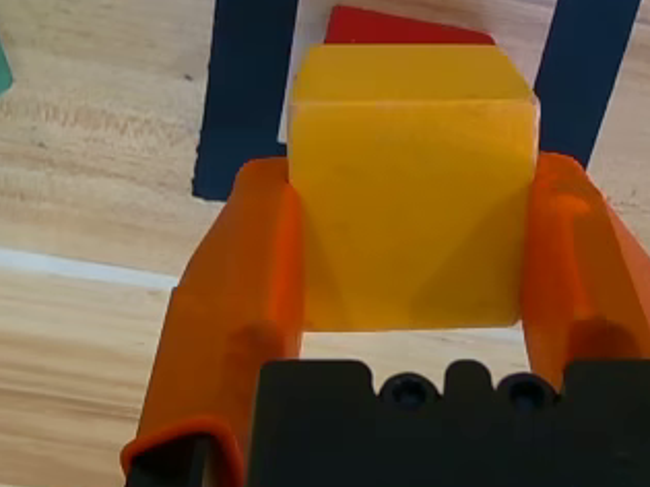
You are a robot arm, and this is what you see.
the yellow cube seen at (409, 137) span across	4 cm
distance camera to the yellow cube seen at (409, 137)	13 cm
